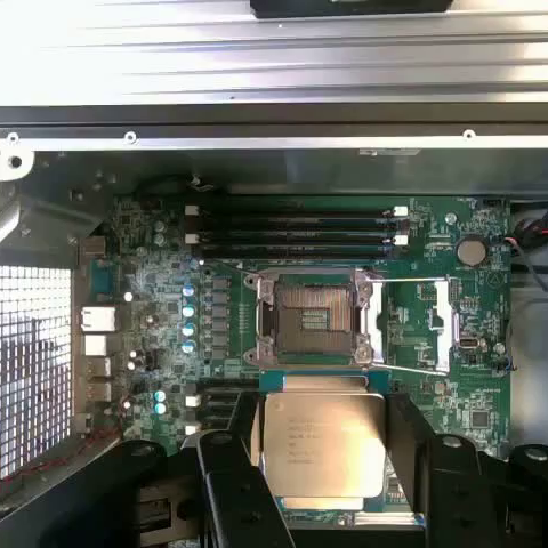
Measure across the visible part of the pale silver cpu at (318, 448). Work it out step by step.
True size ~ 3.9 cm
Edge pixels: (318, 376), (318, 508)
Apparent size = 508 - 376 = 132 px
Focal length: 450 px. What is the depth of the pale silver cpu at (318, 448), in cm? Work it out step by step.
Depth = focal length * true size / apparent size = 450 * 3.9 / 132 = 13.3 cm
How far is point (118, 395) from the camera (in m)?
0.331
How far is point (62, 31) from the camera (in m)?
0.368
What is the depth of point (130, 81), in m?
0.365
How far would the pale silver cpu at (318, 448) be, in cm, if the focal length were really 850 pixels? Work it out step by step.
Depth = focal length * true size / apparent size = 850 * 3.9 / 132 = 25.1 cm
